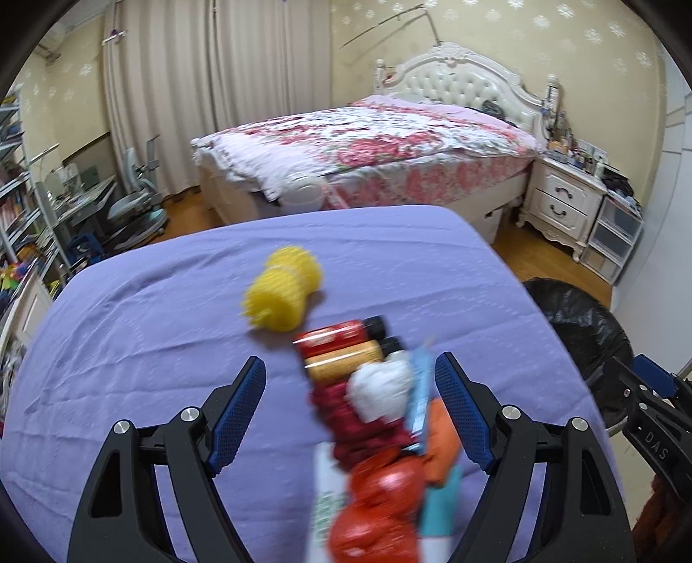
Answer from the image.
farther of the yellow tube at pixel [350, 361] and the white crumpled wad at pixel [383, 389] = The yellow tube
greater camera distance (the orange wrapper at pixel [440, 446], the light blue wrapper at pixel [421, 389]) = The light blue wrapper
the surface at [315, 159]/the red tube at pixel [341, 335] farther from lens = The surface at [315, 159]
closer to camera (the surface at [245, 489] vs the purple-covered table at pixel [151, 346]) = The surface at [245, 489]
closer one (the surface at [249, 303], the surface at [390, 268]) = The surface at [249, 303]
farther item, the surface at [172, 168] vs the surface at [299, 418] = The surface at [172, 168]
